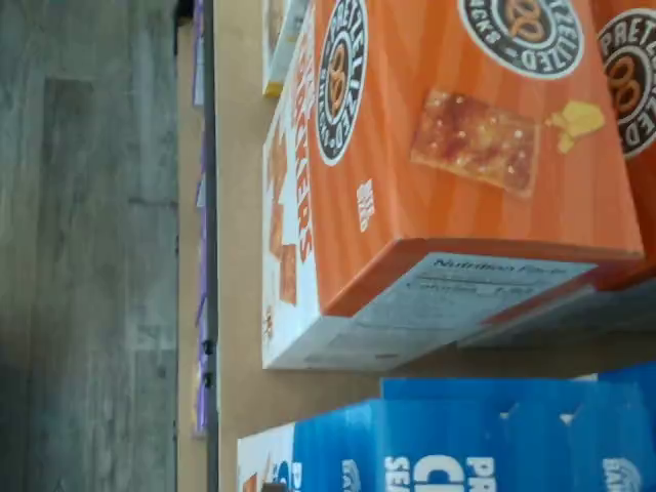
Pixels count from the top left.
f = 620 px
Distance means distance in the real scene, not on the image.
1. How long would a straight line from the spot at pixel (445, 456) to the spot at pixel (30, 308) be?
1004 millimetres
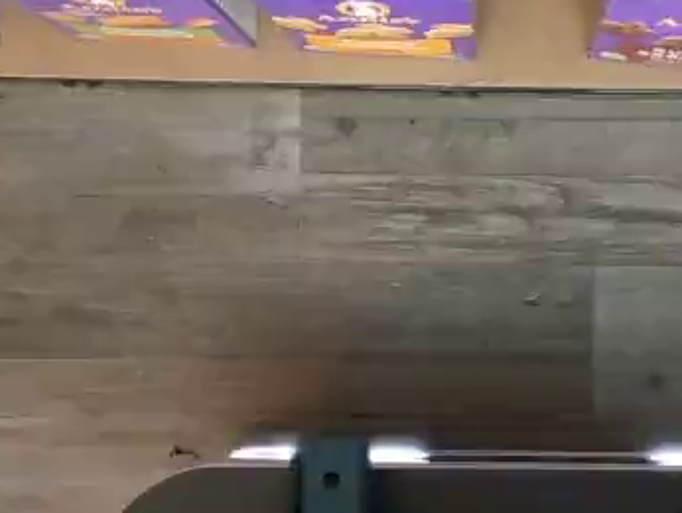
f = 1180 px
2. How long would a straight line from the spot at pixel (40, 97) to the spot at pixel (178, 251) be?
173 millimetres
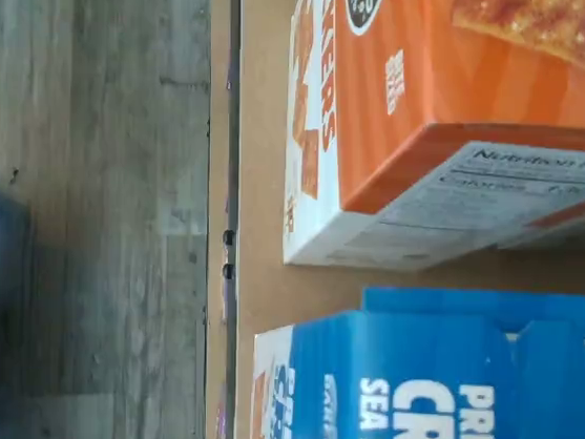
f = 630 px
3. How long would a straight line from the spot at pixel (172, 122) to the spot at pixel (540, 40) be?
993 millimetres
